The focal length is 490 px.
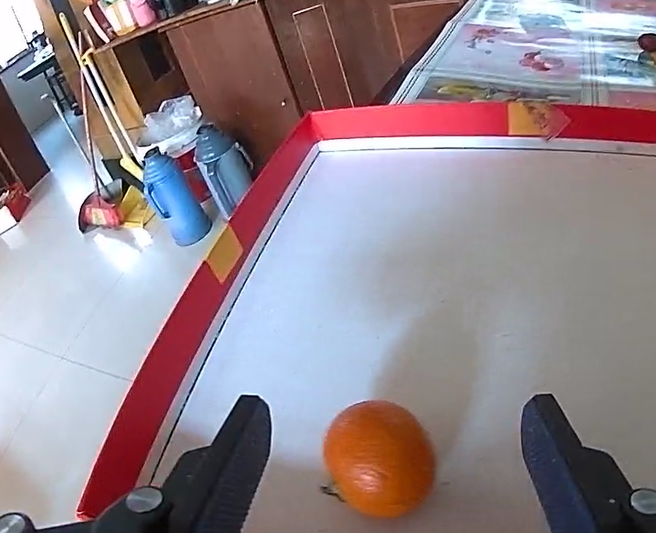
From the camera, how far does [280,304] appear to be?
222 mm

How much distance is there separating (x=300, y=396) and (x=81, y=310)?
1769 millimetres

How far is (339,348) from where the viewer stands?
195 millimetres

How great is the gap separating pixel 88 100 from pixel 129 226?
1.934ft

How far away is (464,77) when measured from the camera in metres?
0.37

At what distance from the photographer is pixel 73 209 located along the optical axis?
2428 millimetres

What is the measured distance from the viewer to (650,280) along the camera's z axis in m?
0.18

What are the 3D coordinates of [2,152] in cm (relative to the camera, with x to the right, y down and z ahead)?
(-230.5, -79.8, 283.2)

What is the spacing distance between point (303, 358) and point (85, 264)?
2025 mm

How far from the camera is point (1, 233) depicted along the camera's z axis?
2653 millimetres

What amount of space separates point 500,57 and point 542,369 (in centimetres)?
32.5

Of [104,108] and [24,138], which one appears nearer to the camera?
[104,108]

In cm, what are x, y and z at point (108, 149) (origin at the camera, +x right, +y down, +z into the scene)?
(-102.2, -53.6, 206.4)

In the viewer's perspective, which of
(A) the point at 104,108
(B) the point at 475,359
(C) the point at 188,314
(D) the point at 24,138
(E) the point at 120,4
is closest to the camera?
(B) the point at 475,359

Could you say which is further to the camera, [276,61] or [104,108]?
[104,108]

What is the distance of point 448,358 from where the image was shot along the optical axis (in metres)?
0.18

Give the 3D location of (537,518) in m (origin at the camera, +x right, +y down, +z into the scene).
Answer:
(0.061, 0.077, 0.125)

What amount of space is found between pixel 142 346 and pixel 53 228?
1.38 m

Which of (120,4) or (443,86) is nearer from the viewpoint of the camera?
(443,86)

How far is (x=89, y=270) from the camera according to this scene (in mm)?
1879

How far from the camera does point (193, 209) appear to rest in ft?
5.55

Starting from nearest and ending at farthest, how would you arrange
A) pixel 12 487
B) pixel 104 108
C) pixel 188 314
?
1. pixel 188 314
2. pixel 12 487
3. pixel 104 108

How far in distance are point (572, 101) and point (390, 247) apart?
0.662ft
